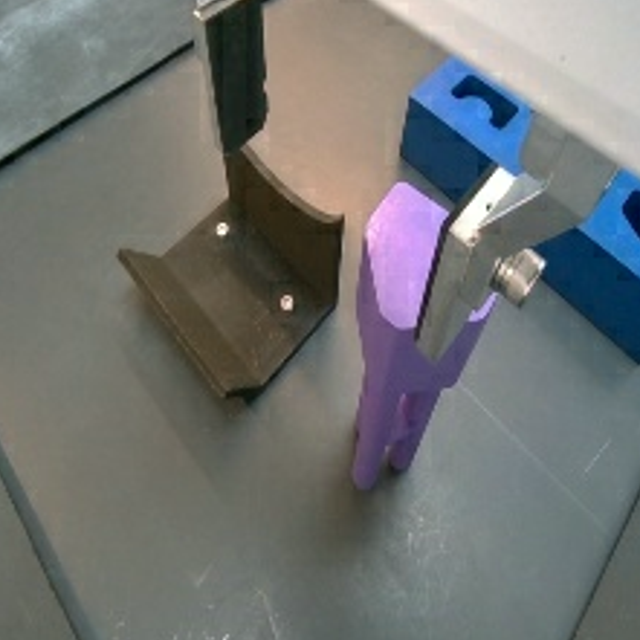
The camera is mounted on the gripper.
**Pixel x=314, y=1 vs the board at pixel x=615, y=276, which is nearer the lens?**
the board at pixel x=615, y=276

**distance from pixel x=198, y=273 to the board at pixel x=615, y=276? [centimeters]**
29.9 cm

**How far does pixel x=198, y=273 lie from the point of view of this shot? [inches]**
13.6 in

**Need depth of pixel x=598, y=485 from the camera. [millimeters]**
294 mm

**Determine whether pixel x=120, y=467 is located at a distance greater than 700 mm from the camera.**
no

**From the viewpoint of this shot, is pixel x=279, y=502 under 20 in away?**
yes

